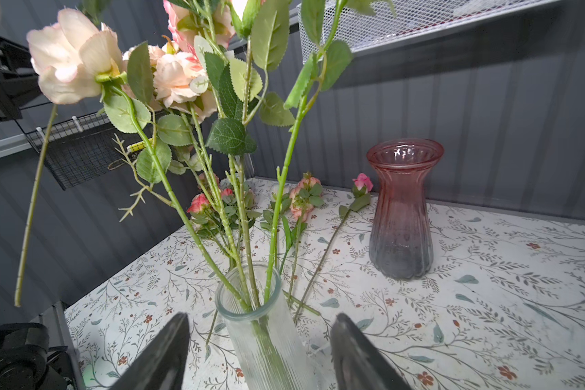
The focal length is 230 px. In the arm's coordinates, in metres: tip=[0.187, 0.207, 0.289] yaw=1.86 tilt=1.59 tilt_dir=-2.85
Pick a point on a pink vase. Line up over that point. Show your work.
Pink vase: at (396, 245)
Where the gripper would land: below the picture
Offset right in the picture ≈ 0.186 m
Offset up in the picture ≈ 0.244 m
Picture right, in the arm's axes = (cos(yaw), sin(yaw)) = (cos(1.86), sin(1.86)) = (-0.285, 0.958)
Picture up, in the arm's axes = (-sin(yaw), cos(yaw)) = (-0.958, -0.285)
Move = offset right · picture right + offset up · picture up = 0.186 · (-0.285, 0.958) + 0.244 · (-0.958, -0.285) = (-0.287, 0.109) m
Goal = tip + move = (0.187, 0.207) + (-0.287, 0.109) = (-0.100, 0.316) m
Length of the move = √((-0.287)² + 0.109²) = 0.307 m
Lined up before the move (within 0.02 m)? 0.307 ≥ 0.02, so no
